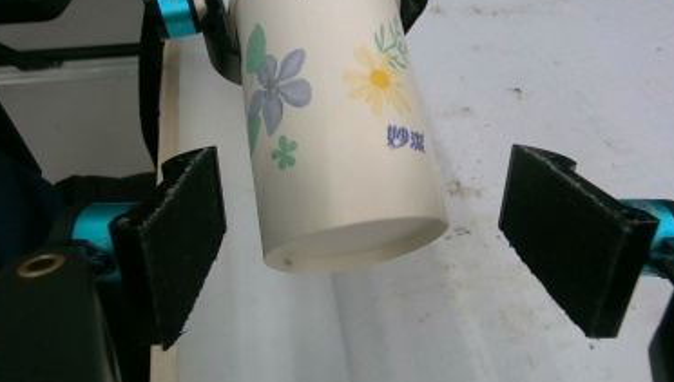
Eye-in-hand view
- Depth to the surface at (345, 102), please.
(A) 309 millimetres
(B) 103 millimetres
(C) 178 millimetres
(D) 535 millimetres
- (B) 103 millimetres
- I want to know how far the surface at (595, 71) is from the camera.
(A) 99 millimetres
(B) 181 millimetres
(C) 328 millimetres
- (C) 328 millimetres
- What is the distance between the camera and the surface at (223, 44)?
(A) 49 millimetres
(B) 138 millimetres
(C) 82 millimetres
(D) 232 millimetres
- (B) 138 millimetres
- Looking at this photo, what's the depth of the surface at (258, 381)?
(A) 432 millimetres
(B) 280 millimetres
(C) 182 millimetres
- (C) 182 millimetres
